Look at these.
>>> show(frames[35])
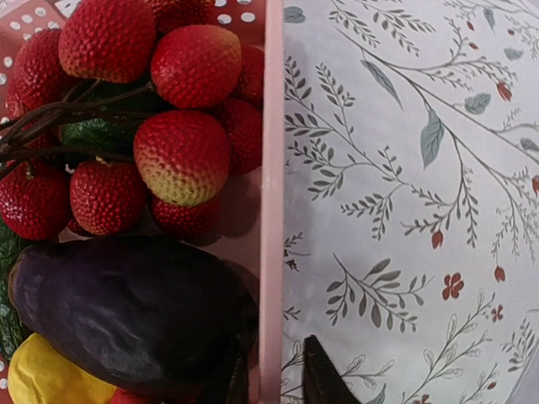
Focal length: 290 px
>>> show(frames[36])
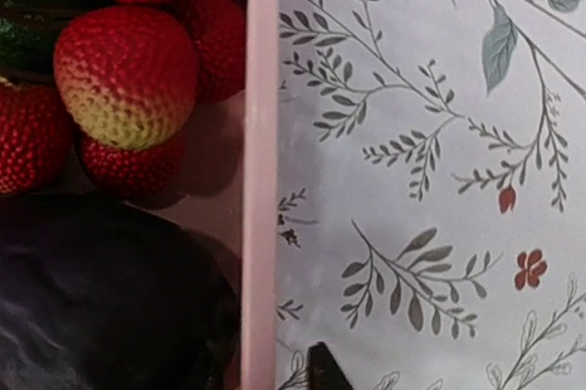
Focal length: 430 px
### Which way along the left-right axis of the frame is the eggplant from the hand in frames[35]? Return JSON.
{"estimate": "left"}

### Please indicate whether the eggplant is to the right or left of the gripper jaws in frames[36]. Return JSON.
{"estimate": "left"}

